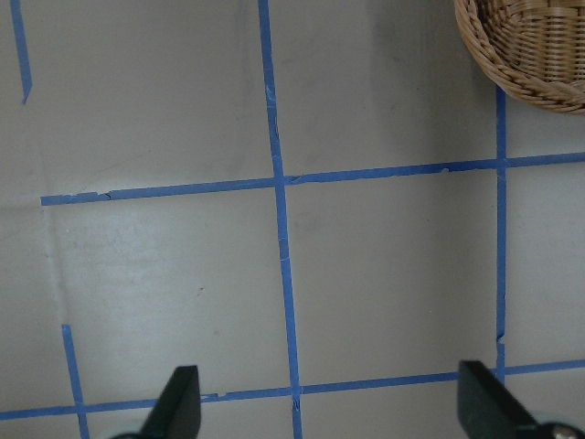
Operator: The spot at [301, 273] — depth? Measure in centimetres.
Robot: Along the camera's viewing axis, the spot at [301, 273] is 46.0 cm out.
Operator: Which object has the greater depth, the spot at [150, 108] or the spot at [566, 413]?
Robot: Of the spot at [150, 108] and the spot at [566, 413], the more remote from the camera is the spot at [566, 413].
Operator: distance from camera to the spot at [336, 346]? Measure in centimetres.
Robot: The spot at [336, 346] sits 47.5 cm from the camera.
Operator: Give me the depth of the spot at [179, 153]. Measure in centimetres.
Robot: The spot at [179, 153] has a depth from the camera of 43.6 cm.
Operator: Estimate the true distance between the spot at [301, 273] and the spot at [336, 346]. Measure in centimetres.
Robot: Between the spot at [301, 273] and the spot at [336, 346], the distance is 9.3 cm.
